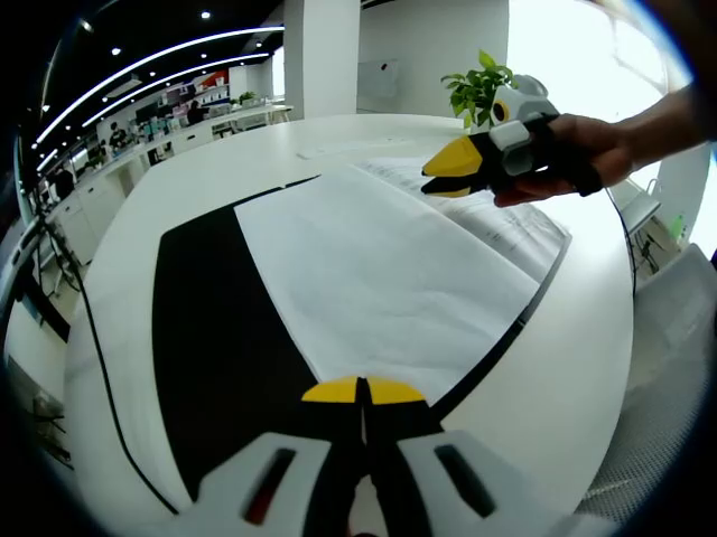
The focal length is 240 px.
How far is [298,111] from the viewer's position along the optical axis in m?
2.274

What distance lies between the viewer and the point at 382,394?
0.090 meters

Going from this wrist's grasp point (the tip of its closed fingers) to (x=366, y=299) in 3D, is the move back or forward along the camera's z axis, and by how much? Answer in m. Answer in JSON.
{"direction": "forward", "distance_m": 0.048}

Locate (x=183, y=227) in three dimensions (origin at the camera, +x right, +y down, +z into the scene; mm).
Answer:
(-230, -53, 238)

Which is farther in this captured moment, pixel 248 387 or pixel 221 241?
pixel 221 241

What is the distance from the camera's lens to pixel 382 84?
251.8 centimetres

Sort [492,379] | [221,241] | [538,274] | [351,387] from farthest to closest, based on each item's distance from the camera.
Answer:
[221,241]
[538,274]
[492,379]
[351,387]

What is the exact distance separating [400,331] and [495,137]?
163mm

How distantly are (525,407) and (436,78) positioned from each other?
3.088 meters

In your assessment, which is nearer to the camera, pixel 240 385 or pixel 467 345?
pixel 240 385

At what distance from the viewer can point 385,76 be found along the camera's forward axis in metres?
2.401

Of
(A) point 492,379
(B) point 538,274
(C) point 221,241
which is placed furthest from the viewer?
(C) point 221,241

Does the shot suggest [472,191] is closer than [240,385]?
No

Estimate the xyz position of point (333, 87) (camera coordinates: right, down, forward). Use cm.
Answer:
(-33.4, -213.8, 217.9)

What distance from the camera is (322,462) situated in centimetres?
4.8

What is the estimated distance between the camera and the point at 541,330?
143 mm

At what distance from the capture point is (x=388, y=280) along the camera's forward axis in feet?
0.576

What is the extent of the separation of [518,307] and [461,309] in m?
0.052

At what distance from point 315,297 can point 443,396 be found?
0.107m

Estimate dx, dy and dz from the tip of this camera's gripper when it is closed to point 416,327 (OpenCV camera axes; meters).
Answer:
(0.032, -0.021, 0.031)

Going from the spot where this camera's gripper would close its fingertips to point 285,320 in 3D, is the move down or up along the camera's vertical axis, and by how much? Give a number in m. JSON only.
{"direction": "up", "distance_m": 0.024}

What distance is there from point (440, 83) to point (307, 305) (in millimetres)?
3001

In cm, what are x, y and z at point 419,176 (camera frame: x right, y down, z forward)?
(8.5, -13.5, 32.0)

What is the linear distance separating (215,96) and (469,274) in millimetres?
6012

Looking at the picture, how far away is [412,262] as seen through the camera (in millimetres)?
189

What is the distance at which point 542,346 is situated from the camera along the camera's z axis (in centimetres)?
13.3

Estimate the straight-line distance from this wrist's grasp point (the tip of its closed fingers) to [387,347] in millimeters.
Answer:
26
